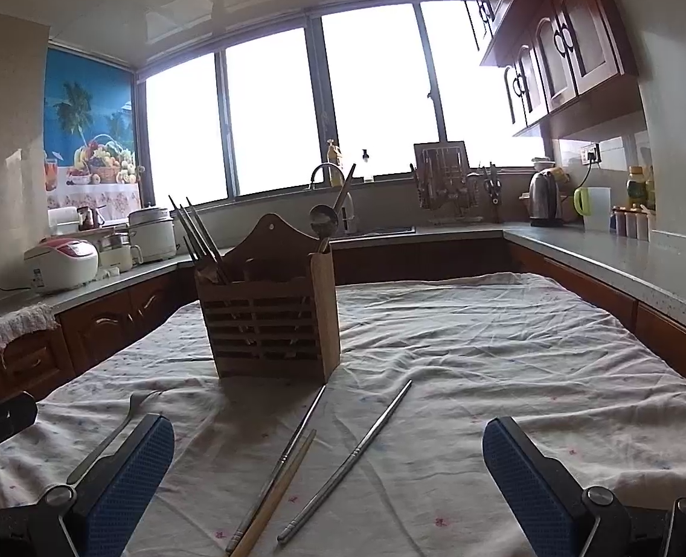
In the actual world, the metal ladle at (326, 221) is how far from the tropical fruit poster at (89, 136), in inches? 87.9 in.
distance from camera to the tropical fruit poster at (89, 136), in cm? 177.5 cm.
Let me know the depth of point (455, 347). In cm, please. 43.6 cm.
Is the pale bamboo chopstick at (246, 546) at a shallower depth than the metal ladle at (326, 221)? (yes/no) Yes.
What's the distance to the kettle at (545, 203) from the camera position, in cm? 132.8 cm.
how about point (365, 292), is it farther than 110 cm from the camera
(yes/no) No.
